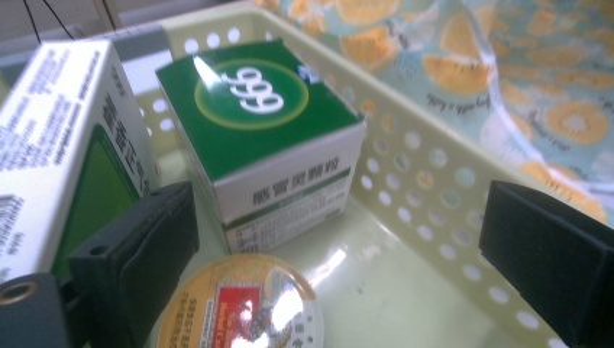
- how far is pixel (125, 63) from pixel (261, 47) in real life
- 7.8 centimeters.
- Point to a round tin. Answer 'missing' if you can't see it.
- (242, 308)
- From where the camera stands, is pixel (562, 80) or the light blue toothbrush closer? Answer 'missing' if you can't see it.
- missing
